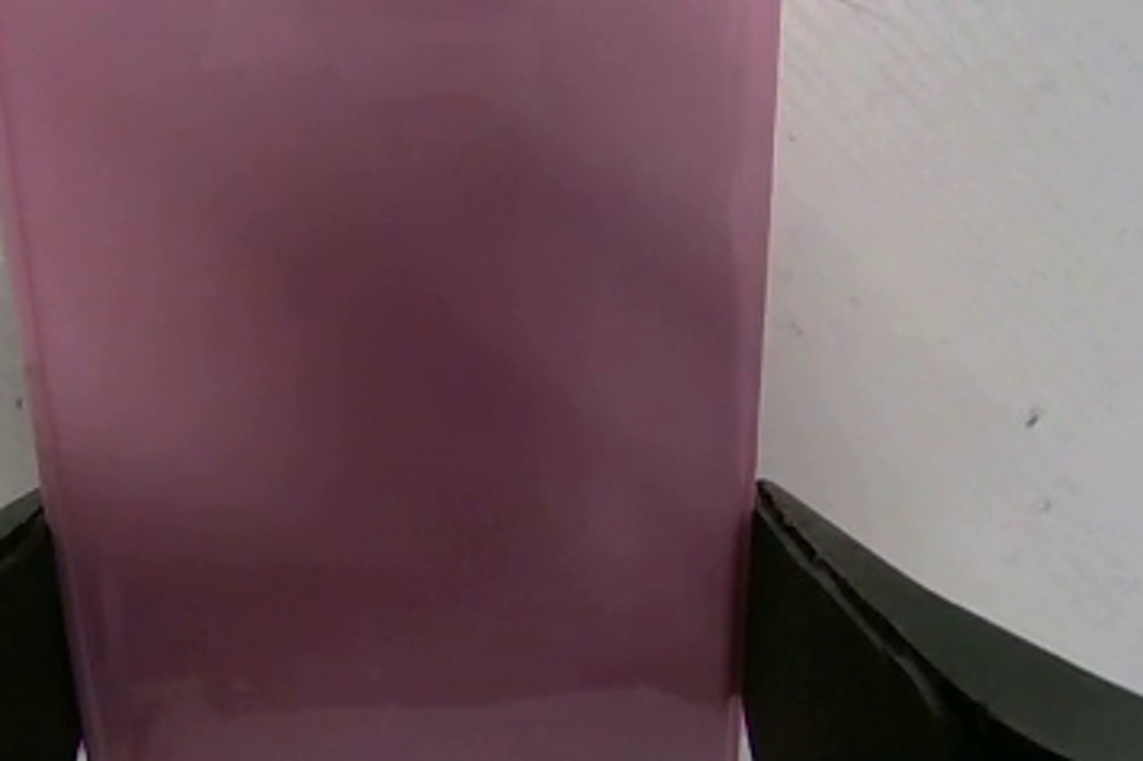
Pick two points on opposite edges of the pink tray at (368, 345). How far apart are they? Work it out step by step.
Physical size ≈ 6.9 cm
Edges: (30, 345), (759, 345)
Size in pixels = 759 - 30 = 729 px
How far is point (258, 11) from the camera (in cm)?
10.6
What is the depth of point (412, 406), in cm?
12.0
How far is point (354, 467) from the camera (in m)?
0.12
